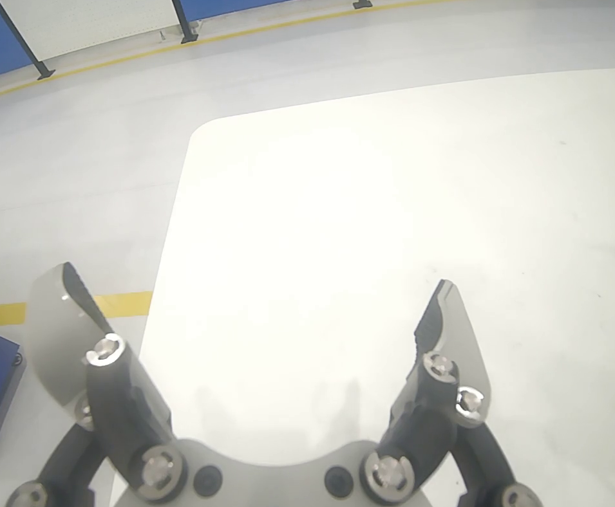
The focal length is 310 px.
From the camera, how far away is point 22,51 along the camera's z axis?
8.309 feet

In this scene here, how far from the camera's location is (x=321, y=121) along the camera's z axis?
49.7 cm

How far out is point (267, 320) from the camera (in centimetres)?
29.6

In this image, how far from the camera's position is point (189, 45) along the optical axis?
2580 mm

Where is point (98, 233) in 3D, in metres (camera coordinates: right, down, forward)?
(-0.965, -0.097, 1.327)

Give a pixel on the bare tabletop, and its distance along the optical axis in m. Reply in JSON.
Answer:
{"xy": [393, 201], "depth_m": 0.381}

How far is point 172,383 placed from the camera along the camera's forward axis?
262mm

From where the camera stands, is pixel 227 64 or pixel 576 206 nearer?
pixel 576 206

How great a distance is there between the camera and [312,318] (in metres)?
0.295

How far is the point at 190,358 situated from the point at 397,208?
279 mm

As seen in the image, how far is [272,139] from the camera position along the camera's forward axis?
0.481m

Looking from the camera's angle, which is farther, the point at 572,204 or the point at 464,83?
the point at 464,83

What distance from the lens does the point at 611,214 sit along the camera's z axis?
344 millimetres

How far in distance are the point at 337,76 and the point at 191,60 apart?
1263mm

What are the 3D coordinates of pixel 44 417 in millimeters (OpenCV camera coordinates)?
(-844, 530, 854)

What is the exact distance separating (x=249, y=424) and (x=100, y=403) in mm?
204

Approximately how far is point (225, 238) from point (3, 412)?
1.187 m

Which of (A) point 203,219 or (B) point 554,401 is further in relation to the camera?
(A) point 203,219
